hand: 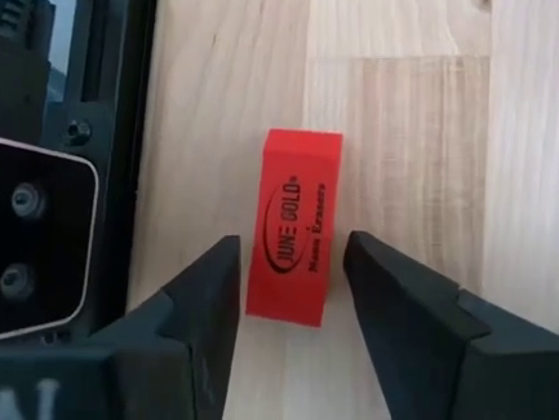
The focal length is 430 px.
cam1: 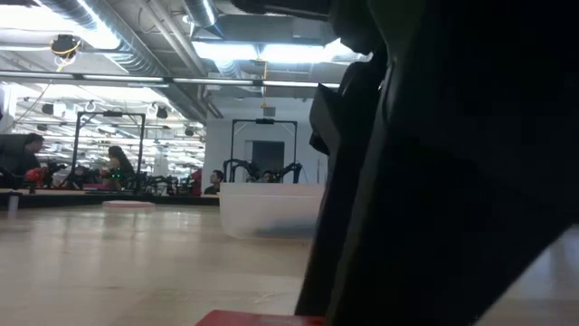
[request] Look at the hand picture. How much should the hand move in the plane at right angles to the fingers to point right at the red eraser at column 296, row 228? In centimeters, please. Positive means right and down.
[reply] [-0.3, -1.5]
